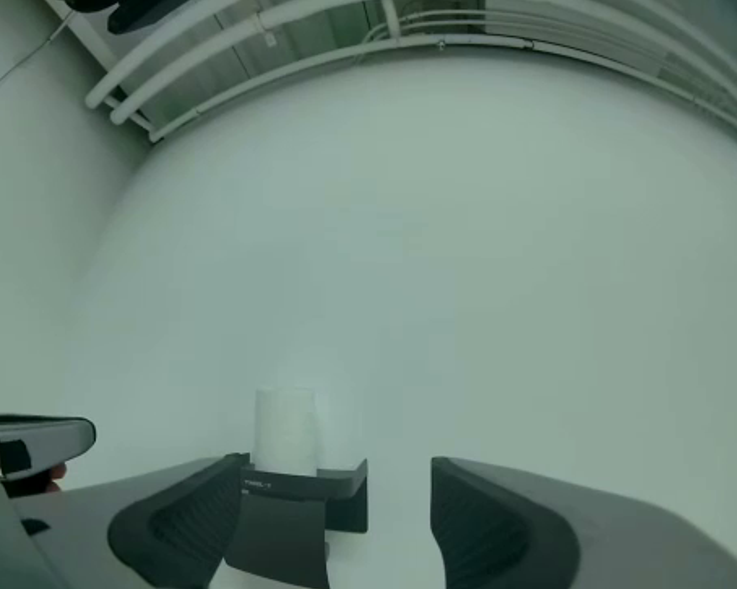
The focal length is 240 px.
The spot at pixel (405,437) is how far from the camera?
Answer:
The spot at pixel (405,437) sits about 28.0 cm away.
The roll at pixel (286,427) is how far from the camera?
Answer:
The roll at pixel (286,427) sits about 22.7 cm away.
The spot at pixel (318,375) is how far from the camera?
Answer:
The spot at pixel (318,375) sits about 33.3 cm away.
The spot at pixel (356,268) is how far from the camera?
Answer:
The spot at pixel (356,268) sits about 41.1 cm away.
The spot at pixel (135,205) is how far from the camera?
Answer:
The spot at pixel (135,205) sits about 78.4 cm away.
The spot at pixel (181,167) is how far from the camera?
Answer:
The spot at pixel (181,167) sits about 81.4 cm away.
